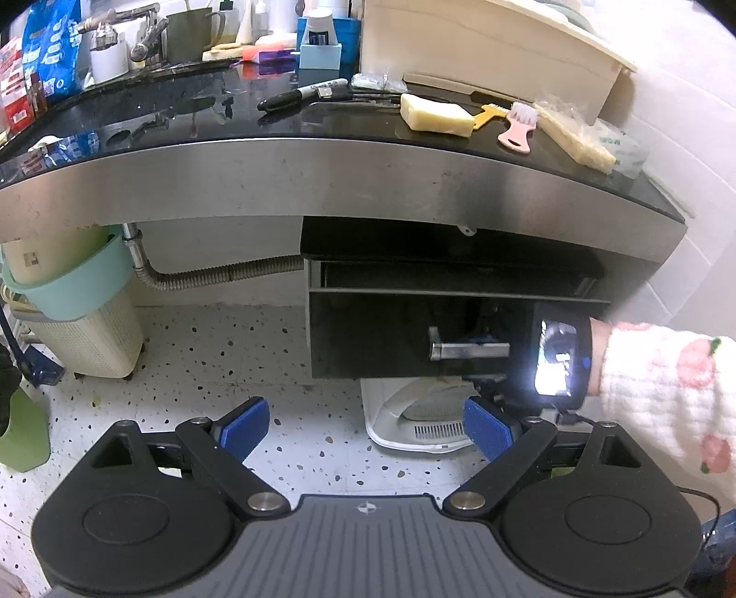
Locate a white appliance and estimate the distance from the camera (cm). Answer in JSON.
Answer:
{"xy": [414, 414], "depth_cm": 68.2}

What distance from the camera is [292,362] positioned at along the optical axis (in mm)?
956

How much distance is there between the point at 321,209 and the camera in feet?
0.847

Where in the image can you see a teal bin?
[73,294]

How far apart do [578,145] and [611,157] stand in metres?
0.044

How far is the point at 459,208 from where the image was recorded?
0.265 meters

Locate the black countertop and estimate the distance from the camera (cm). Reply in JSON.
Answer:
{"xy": [184, 125], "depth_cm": 21.6}

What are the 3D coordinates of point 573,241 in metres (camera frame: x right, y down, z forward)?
(0.211, -0.083, 0.300)

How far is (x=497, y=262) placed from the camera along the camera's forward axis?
42.3cm

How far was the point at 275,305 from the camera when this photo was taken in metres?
1.071

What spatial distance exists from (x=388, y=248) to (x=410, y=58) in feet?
0.819

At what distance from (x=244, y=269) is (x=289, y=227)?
0.471ft

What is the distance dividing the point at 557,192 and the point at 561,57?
0.257 metres

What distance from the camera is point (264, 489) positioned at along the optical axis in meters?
0.065

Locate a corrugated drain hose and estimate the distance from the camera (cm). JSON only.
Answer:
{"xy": [216, 276], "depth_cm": 67.1}

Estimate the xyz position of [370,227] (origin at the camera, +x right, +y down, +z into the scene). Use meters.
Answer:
(0.002, -0.121, 0.425)

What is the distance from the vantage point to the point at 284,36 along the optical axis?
41.1cm

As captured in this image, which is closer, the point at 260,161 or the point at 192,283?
the point at 260,161

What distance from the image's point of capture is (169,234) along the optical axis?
2.160ft

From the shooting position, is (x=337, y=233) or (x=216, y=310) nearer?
(x=337, y=233)

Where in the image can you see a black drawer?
(368,340)
